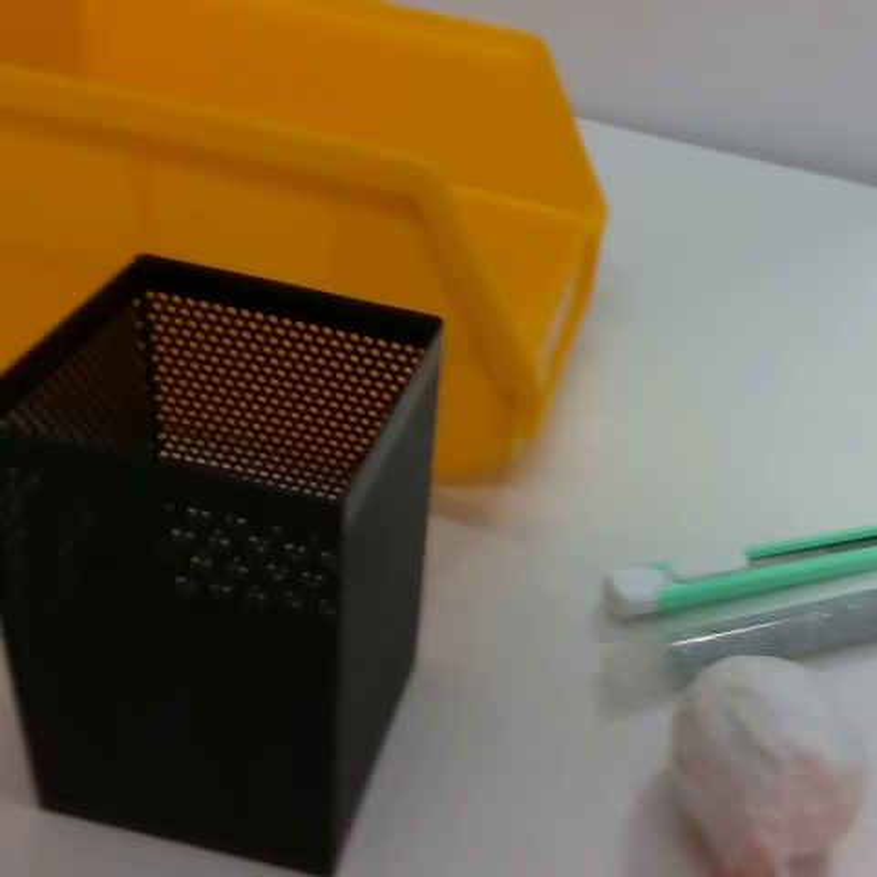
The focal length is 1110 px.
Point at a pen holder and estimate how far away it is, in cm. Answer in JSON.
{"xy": [221, 605], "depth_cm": 20.9}
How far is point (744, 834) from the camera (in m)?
0.250
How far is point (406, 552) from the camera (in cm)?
25.7
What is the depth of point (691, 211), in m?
0.609
